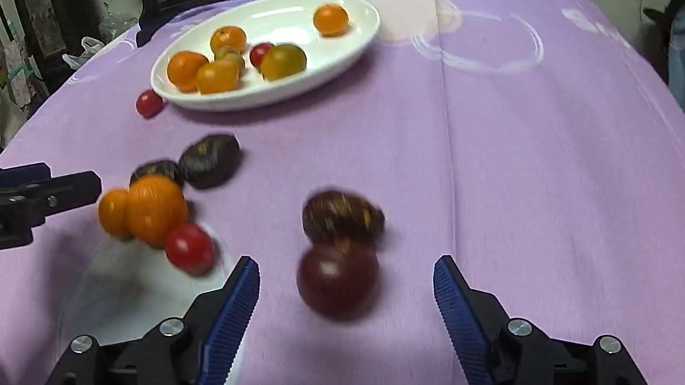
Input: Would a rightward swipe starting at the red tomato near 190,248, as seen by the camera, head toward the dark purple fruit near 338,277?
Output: Yes.
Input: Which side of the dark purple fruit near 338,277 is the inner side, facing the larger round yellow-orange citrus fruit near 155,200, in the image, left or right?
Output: Left.
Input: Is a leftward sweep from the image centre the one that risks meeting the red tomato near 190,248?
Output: Yes.
